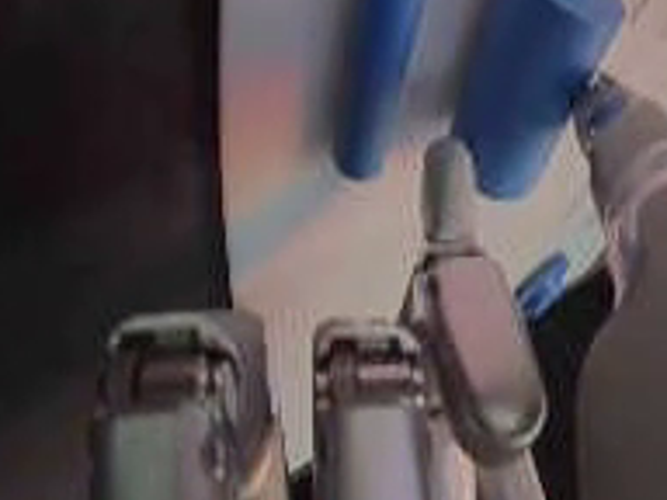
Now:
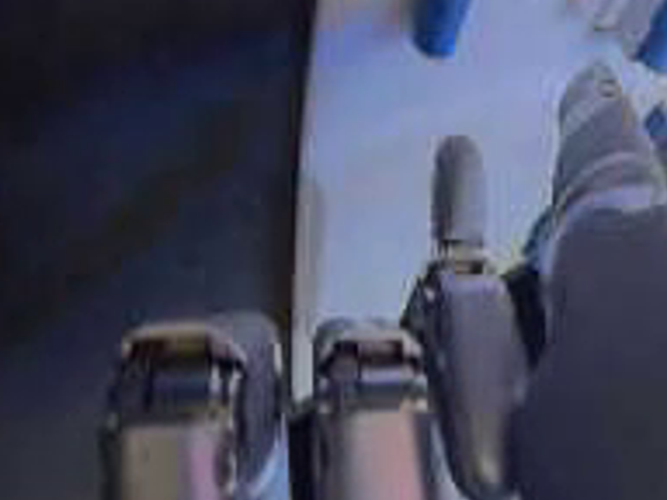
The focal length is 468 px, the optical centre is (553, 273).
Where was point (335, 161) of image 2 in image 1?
[270, 280]
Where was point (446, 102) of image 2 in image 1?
[392, 207]
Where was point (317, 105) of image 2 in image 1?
[240, 231]
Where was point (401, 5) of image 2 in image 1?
[320, 119]
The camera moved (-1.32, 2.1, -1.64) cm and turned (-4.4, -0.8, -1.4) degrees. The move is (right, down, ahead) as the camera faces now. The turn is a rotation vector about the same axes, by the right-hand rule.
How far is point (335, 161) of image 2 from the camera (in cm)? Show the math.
Same point in image 1: (270, 280)
Lens distortion: too large to triangulate
Depth ≈ 15.5 cm
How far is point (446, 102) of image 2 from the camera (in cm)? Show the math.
Same point in image 1: (392, 207)
Lens distortion: too large to triangulate
Depth ≈ 17.8 cm
